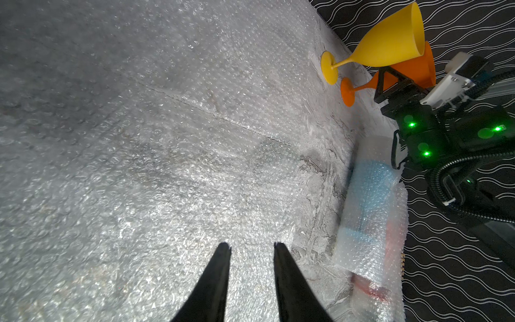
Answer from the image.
Is the bubble wrap sheet at pixel (179, 133) left or right of the gripper, and by how much? (Unit: centimetres) Reply in plain English. From here, 9.2 cm left.
From the tips of the fingers, how far forward along the approach axis is the bubble wrap sheet at pixel (179, 133)? (Unit: centimetres) Reply in plain English. The bubble wrap sheet at pixel (179, 133) is 14.6 cm ahead.
